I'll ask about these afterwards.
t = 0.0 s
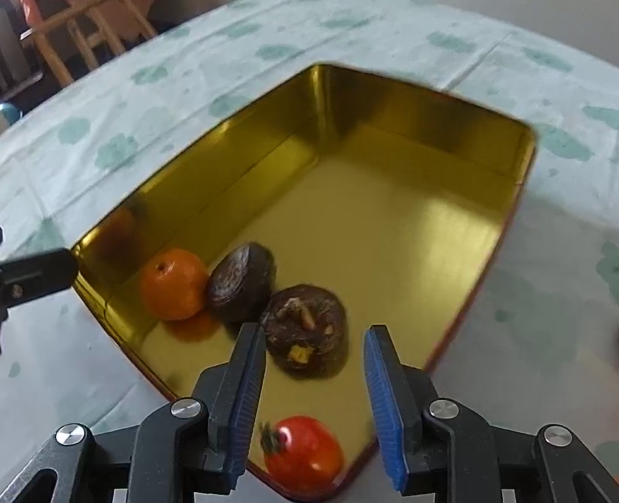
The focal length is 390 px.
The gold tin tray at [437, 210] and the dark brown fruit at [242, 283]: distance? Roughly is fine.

0.13m

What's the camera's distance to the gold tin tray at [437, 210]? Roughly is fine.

0.23m

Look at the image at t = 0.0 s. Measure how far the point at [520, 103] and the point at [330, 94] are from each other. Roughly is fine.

0.18m

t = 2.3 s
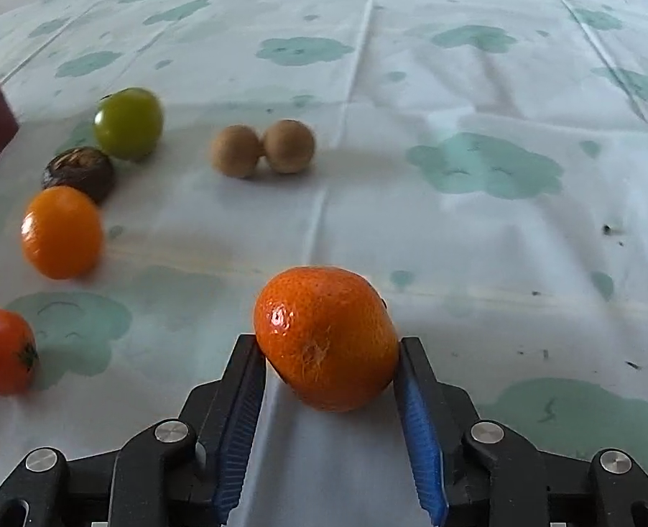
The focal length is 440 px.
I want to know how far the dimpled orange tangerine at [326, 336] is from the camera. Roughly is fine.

0.10m

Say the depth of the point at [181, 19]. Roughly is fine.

0.33m

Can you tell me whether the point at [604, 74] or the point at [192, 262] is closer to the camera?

the point at [192, 262]

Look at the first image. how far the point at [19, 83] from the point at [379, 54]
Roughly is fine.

2.33m

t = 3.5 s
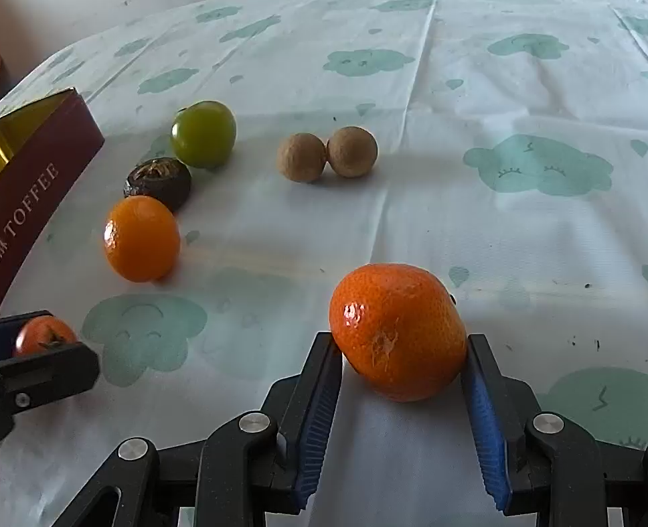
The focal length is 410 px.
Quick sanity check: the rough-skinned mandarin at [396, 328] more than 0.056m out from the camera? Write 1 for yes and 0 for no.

1

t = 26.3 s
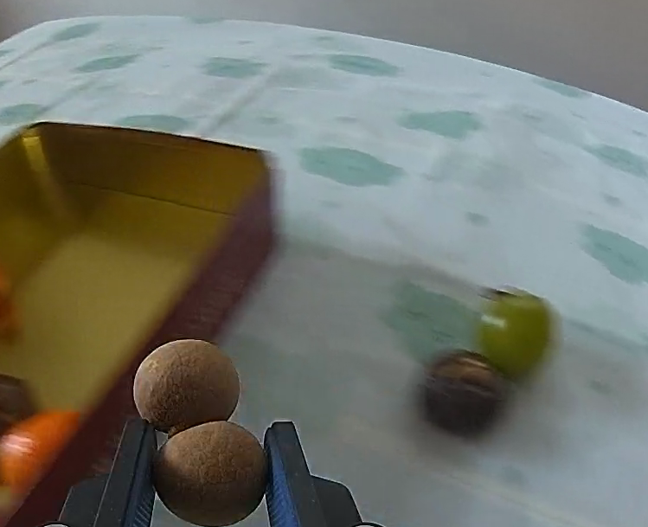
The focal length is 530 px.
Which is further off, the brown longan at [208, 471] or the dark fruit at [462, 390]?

the dark fruit

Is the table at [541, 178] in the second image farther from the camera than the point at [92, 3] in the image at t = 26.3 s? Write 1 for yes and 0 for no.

0

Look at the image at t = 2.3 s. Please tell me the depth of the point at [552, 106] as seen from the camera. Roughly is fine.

0.21m

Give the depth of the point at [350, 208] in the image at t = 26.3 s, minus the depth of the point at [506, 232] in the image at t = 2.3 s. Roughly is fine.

0.15m

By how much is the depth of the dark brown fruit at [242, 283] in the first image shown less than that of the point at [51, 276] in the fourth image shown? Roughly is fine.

0.08m

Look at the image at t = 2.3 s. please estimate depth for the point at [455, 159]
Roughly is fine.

0.18m

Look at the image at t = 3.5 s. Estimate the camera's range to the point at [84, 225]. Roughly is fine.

0.21m

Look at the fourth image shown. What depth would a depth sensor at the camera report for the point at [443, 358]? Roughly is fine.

0.21m

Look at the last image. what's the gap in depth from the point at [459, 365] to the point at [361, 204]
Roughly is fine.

0.11m

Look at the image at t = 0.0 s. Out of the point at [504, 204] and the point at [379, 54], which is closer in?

the point at [504, 204]

